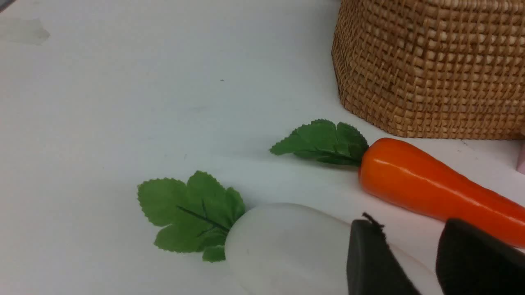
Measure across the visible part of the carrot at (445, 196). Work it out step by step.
True size ≈ 3.5 cm
Edges: (437, 219), (455, 171)
Apparent size = √((455 - 437)² + (219 - 171)²) = 51 px
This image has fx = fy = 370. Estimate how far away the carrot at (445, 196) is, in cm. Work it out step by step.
Depth = focal length · true size / apparent size = 370 · 3.5 / 51 = 25.4 cm
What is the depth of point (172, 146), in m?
0.297
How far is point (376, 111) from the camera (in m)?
0.318
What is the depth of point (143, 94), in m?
0.343
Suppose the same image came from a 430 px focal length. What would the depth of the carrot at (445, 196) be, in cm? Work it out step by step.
Depth = focal length · true size / apparent size = 430 · 3.5 / 51 = 29.5 cm
